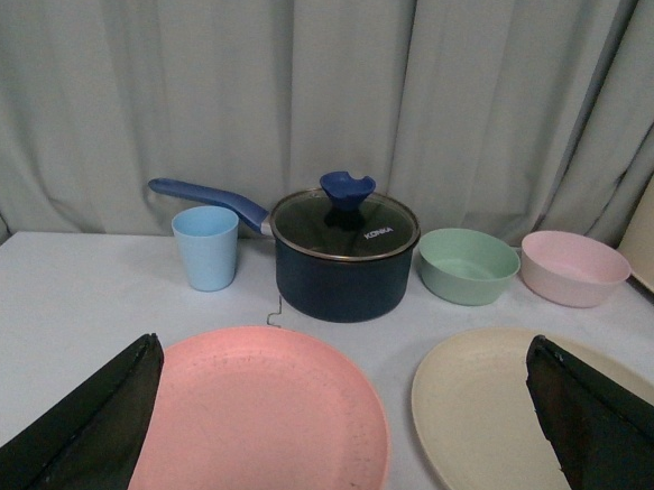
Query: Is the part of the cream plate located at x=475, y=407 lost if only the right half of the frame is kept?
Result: No
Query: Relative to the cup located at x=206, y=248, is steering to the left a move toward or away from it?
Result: Toward
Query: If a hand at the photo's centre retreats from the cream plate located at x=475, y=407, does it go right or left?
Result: Left
